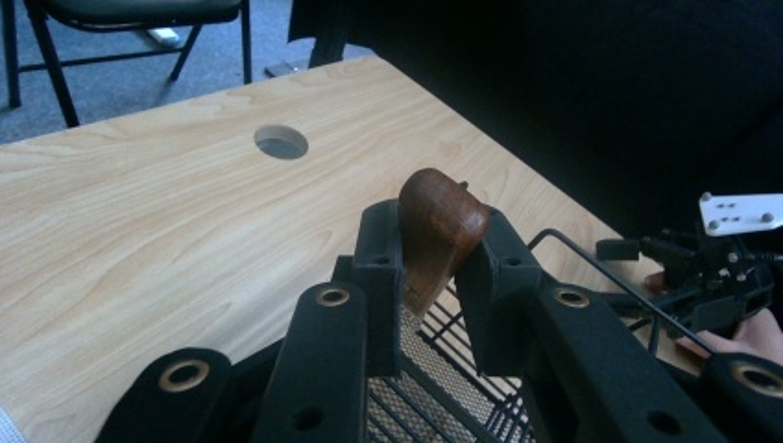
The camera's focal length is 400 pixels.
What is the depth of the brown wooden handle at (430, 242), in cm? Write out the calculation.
True span ~ 1.7 cm
Edge pixels: (400, 219), (460, 265)
Span in pixels = sqrt((460 - 400)**2 + (265 - 219)**2) = 76 px
Distance = focal length * true span / span in pixels = 400 * 1.7 / 76 = 8.9 cm
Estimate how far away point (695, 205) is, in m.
1.07
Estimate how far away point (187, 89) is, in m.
1.28
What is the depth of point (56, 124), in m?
1.03
